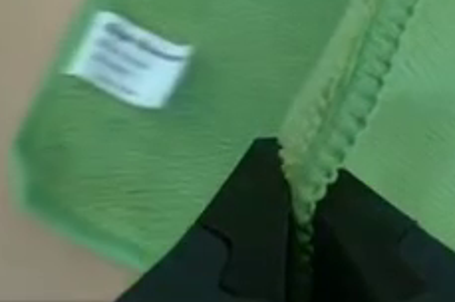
width (the white tag seen at 130,62): 0.019 meters
depth at the white tag seen at 130,62: 0.176 meters
the white tag seen at 130,62 tip-to-tip length: 0.028 meters
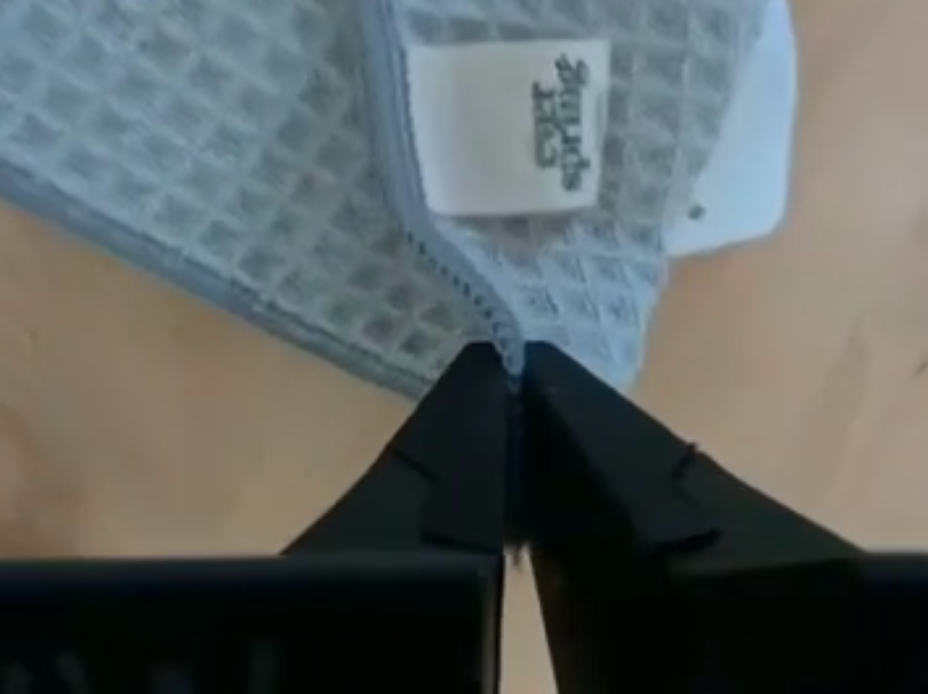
depth at the white tag seen at 504,98: 0.121 meters
